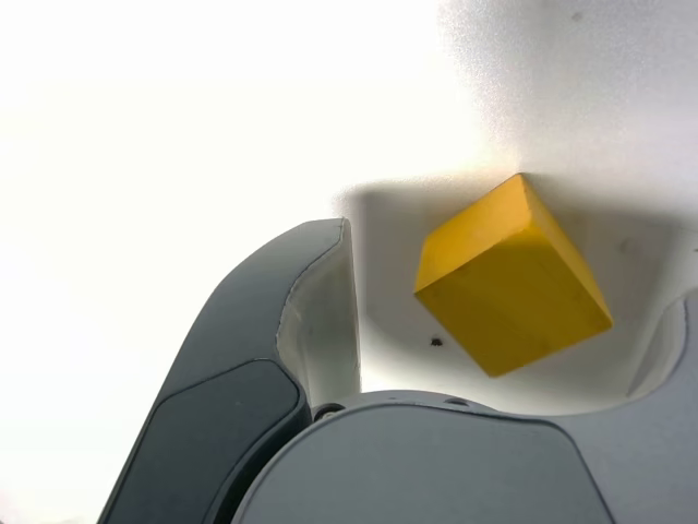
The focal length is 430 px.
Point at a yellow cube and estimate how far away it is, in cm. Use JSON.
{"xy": [509, 277], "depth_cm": 11.6}
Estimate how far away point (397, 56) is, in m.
0.13
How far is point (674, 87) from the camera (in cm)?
11.8
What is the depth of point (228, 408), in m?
0.07
